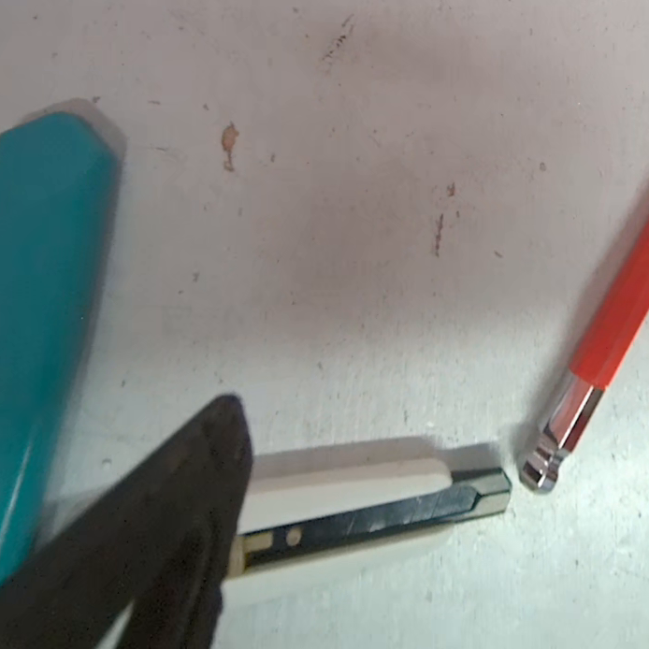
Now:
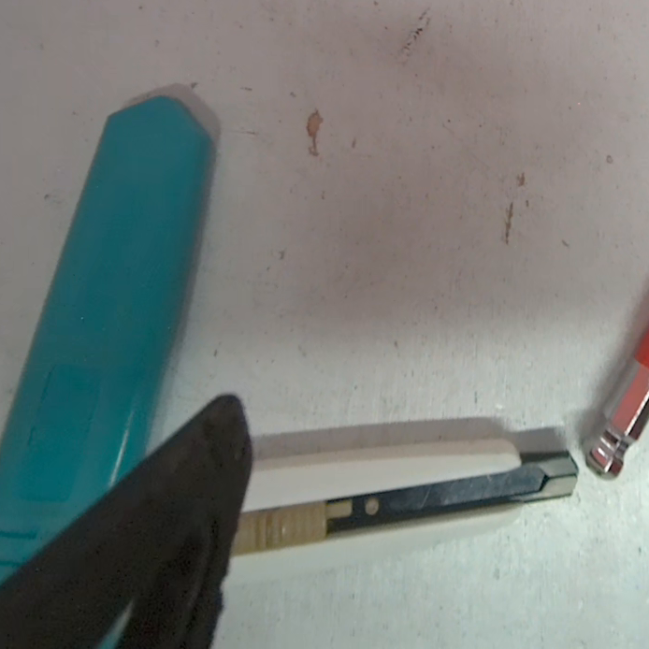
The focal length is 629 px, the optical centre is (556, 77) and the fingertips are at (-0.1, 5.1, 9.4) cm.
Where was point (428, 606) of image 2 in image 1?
[357, 635]
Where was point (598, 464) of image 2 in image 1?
[531, 478]
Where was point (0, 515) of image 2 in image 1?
out of view
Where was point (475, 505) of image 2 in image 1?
[405, 528]
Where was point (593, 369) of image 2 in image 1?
[527, 382]
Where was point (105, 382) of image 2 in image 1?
out of view
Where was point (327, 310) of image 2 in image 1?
[246, 334]
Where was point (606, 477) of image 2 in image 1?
[541, 491]
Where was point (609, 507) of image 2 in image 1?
[545, 521]
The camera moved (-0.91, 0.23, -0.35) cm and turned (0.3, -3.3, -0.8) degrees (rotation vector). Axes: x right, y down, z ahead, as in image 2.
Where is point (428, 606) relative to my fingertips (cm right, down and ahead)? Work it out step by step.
In image 1: (357, 635)
Lens distortion: small
Without the rotation = (357, 635) rotated by (-0.3, 3.3, 0.8) degrees = (388, 629)
Shift in x = 388 - 428 = -40 px
Pixels from centre = 388 - 556 = -168 px
Depth = (focal length * move right - pixels from centre * move ahead) / shift = (629 * (-0.91) - (-168) * (-0.35)) / (-40) = (-572.39 - 58.8) / (-40) = -631.19 / (-40) = 15.8 cm
Right of the camera ~ -3.2 cm
Down from the camera ~ 12.5 cm
Offset = (right, down, depth) - fingertips = (-3.2, 12.5, 15.8) - (-0.1, 5.1, 9.4) = (-3.1, 7.4, 6.4) cm
Between the fingers? no
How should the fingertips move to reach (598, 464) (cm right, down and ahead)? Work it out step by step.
In image 1: (531, 478)
Lens distortion: small
Without the rotation = (531, 478) rotated by (-0.3, 3.3, 0.8) degrees = (562, 482)
Shift in x = 562 - 598 = -36 px
Pixels from centre = 562 - 556 = 6 px
Depth = (focal length * move right - pixels from centre * move ahead) / shift = (629 * (-0.91) - 6 * (-0.35)) / (-36) = (-572.39 - (-2.1)) / (-36) = -570.29 / (-36) = 15.8 cm
Right of the camera ~ 1.0 cm
Down from the camera ~ 9.1 cm
Offset = (right, down, depth) - fingertips = (1.0, 9.1, 15.8) - (-0.1, 5.1, 9.4) = (1.1, 4.0, 6.4) cm
Between the fingers? no
